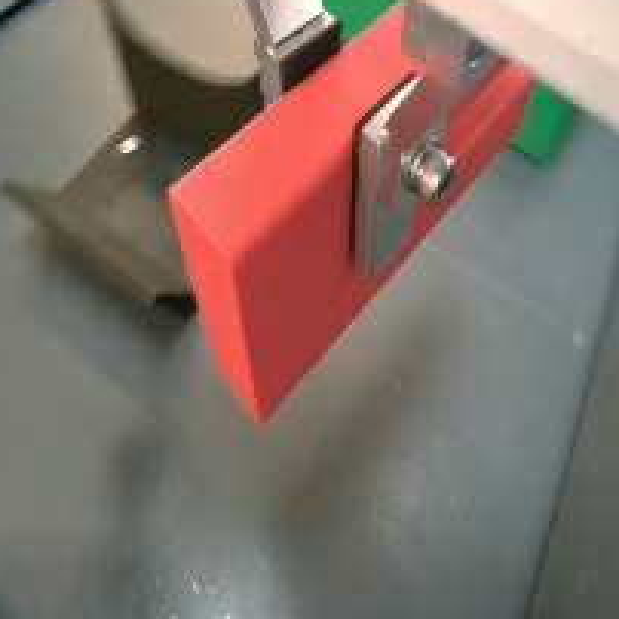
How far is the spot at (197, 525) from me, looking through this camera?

around 0.231 m

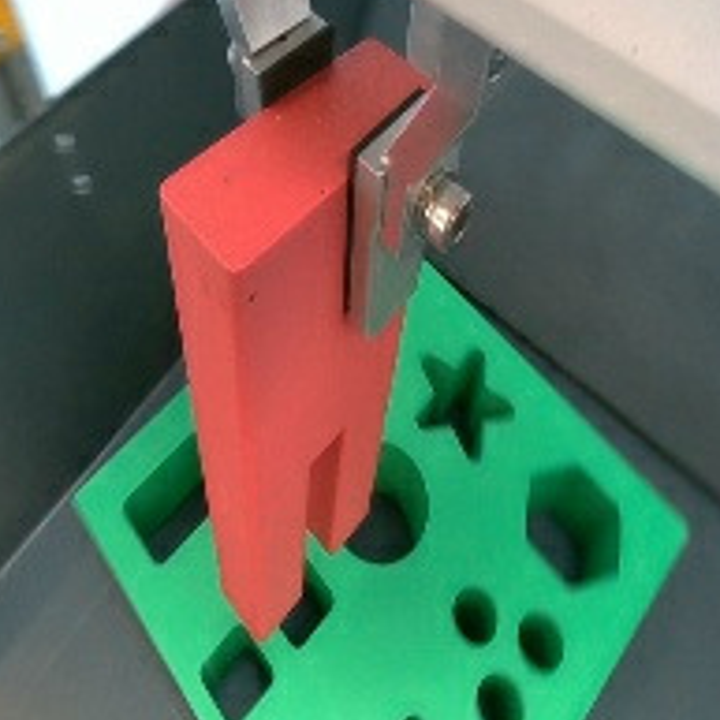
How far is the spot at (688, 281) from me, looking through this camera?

around 0.371 m

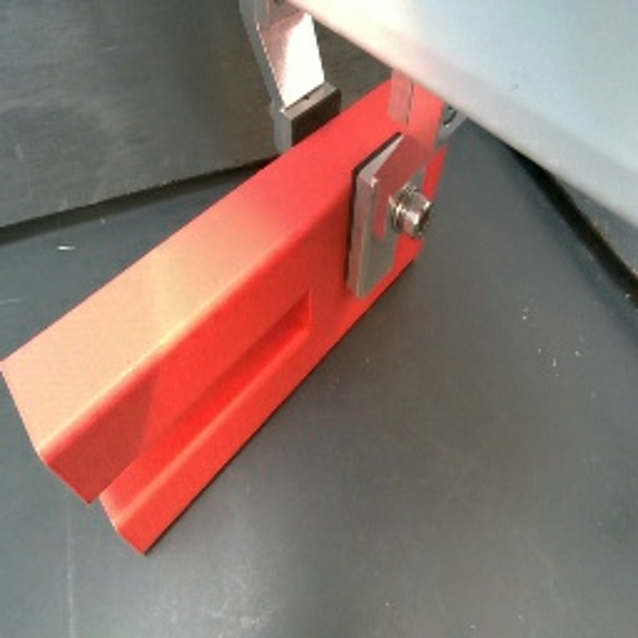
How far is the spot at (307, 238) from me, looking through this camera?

around 0.118 m

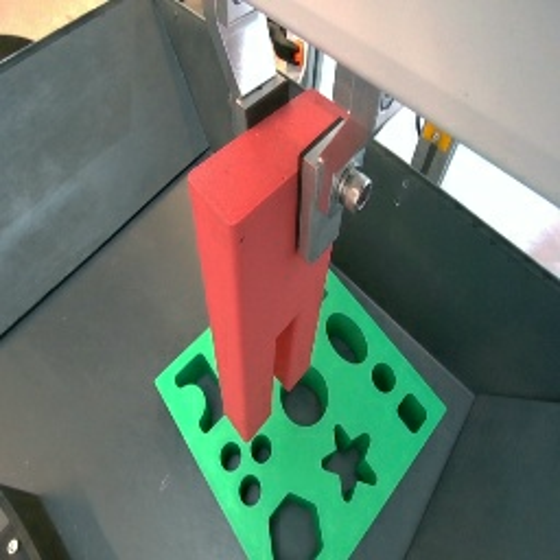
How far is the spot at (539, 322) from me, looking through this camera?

around 0.342 m

